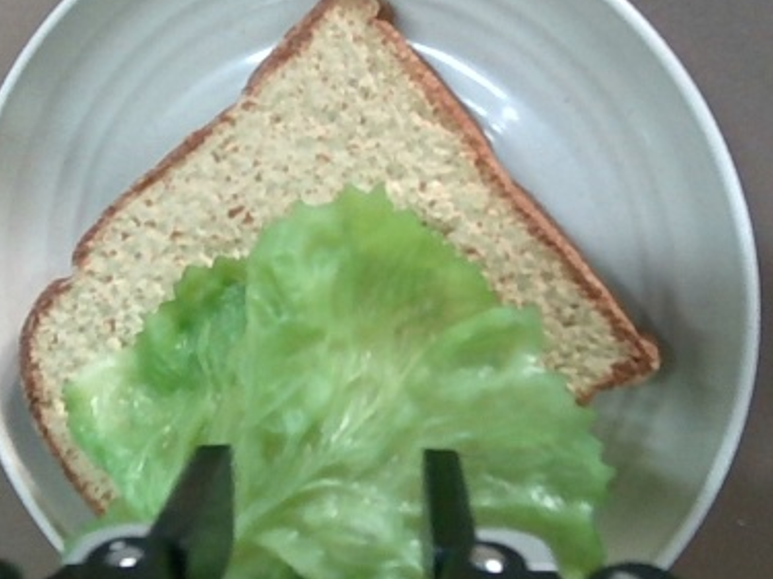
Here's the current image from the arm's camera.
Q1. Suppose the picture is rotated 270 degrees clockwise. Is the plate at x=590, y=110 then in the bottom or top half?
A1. top

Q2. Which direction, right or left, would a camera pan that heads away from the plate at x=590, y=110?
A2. left

